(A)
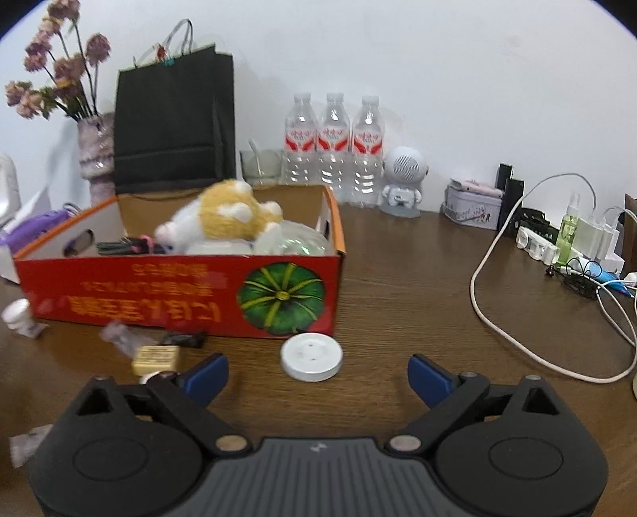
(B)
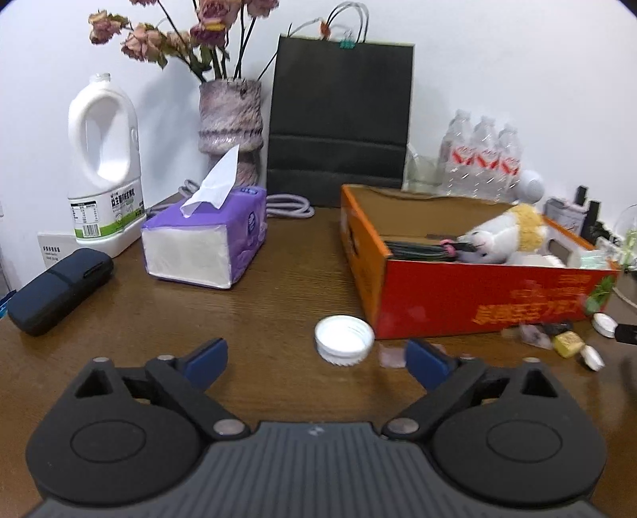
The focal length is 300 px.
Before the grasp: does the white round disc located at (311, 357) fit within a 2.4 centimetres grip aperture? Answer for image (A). nope
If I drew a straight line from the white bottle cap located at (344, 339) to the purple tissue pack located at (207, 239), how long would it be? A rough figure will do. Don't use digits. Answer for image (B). fifteen centimetres
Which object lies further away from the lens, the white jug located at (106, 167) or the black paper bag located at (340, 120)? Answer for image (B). the black paper bag
